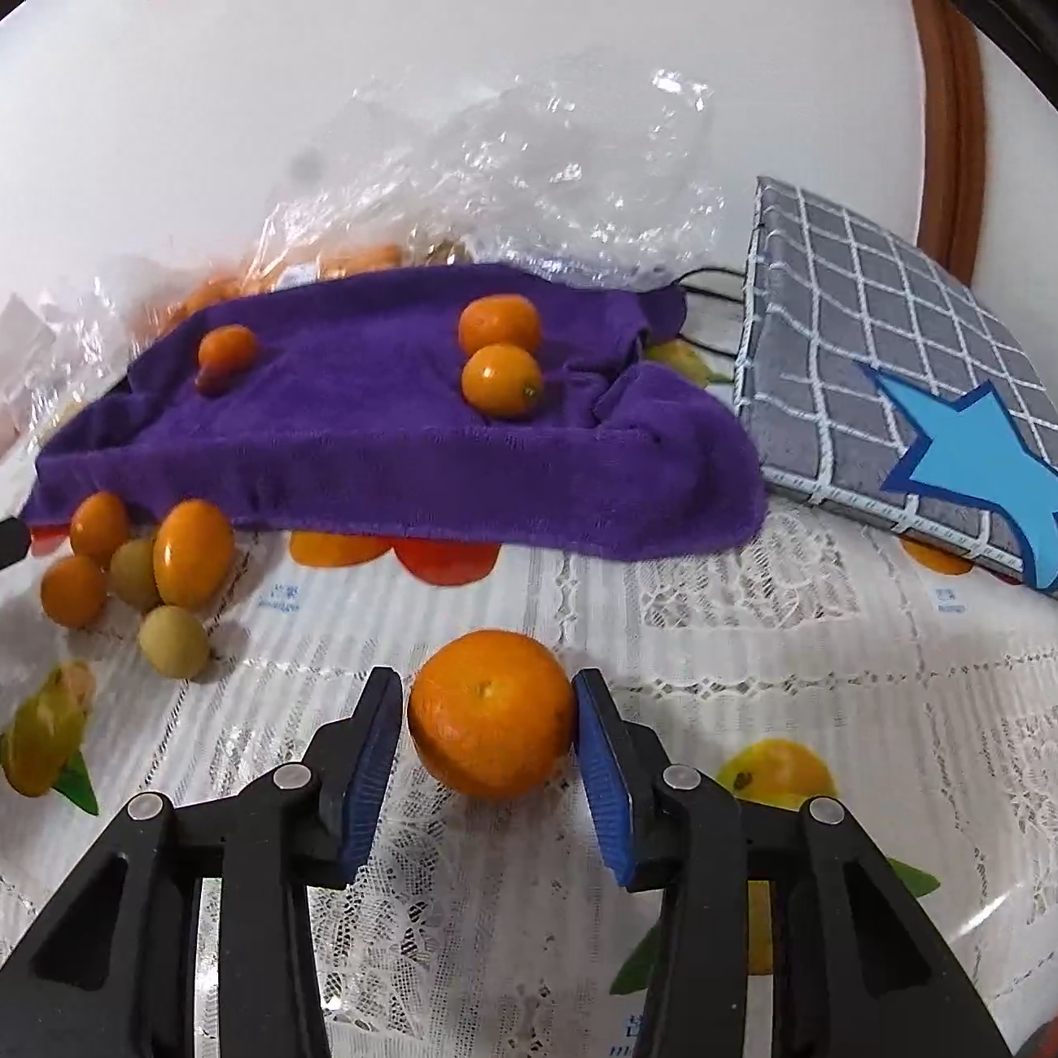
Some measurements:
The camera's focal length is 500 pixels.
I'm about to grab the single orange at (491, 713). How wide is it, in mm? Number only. 37
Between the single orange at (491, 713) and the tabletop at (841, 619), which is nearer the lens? single orange
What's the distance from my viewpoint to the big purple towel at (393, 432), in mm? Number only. 160
